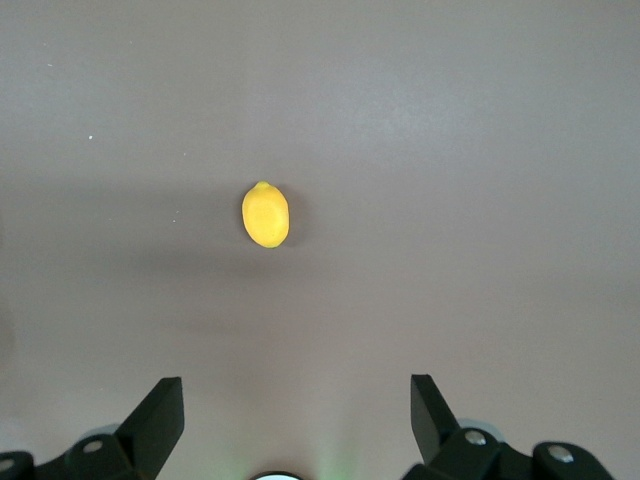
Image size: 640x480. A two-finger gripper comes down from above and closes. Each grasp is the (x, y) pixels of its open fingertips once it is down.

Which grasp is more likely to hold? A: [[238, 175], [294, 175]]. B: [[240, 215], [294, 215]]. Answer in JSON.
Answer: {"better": "B", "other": "misses"}

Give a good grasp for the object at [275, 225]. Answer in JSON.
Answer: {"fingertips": [[238, 213], [296, 213]]}

